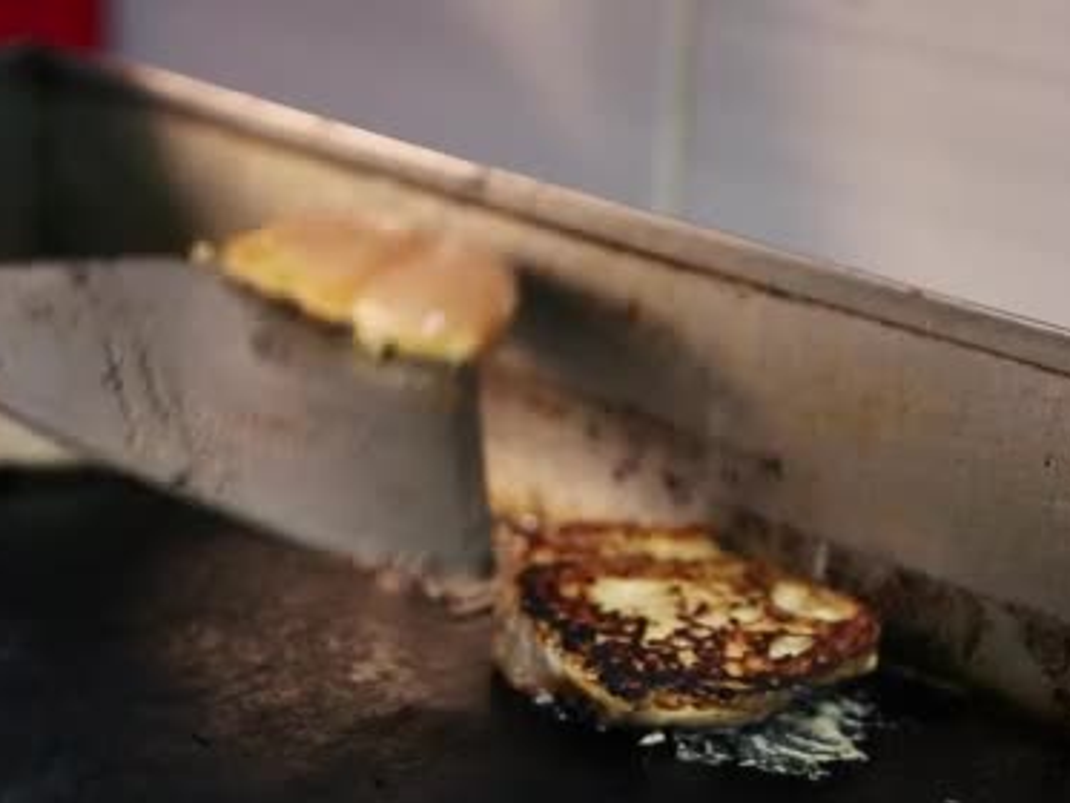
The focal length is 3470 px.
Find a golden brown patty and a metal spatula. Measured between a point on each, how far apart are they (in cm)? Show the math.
Golden brown patty: pixel (669, 626), depth ≈ 70.5 cm
Metal spatula: pixel (179, 388), depth ≈ 74.5 cm
Difference in the image plane ≈ 11.3 cm
Depth difference = 74.5 − 70.5 = 4.0 cm
Total distance = √(difference in the image plane² + depth difference²) = √(11.3² + 4.0²) = 12.0 cm
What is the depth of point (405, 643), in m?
0.72
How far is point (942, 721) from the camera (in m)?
0.70
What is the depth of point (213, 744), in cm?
68.3
